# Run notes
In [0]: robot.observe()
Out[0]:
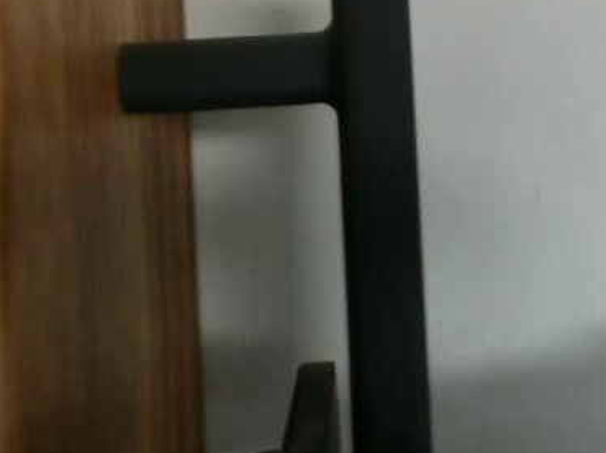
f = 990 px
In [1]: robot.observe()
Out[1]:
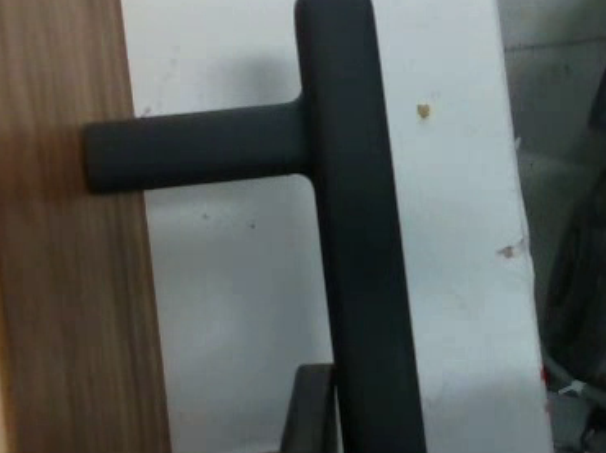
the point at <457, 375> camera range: 23.1 cm
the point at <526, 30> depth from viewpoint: 93.9 cm
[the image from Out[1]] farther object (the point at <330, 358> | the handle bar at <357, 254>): The point at <330, 358>
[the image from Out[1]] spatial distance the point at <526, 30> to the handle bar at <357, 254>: 81.6 cm
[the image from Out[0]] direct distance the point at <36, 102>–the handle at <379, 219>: 5.9 cm
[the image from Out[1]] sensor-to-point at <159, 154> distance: 17.5 cm
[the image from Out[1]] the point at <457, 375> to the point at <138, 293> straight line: 7.6 cm
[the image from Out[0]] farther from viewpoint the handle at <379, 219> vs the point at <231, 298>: The point at <231, 298>
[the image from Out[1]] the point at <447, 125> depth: 23.8 cm
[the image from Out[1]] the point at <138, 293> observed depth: 22.5 cm
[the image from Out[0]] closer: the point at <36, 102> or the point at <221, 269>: The point at <36, 102>
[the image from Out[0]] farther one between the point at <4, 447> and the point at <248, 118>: The point at <248, 118>
